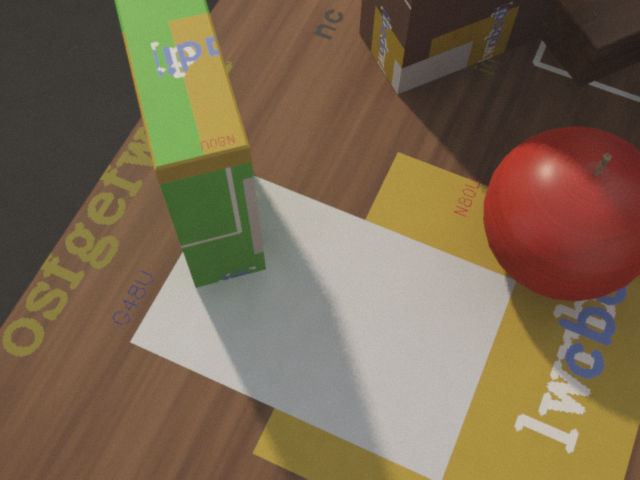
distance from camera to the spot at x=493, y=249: 289 mm
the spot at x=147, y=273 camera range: 310 mm
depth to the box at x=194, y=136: 233 mm
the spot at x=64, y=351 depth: 296 mm
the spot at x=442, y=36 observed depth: 325 mm
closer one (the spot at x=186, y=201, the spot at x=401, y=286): the spot at x=186, y=201
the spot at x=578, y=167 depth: 265 mm
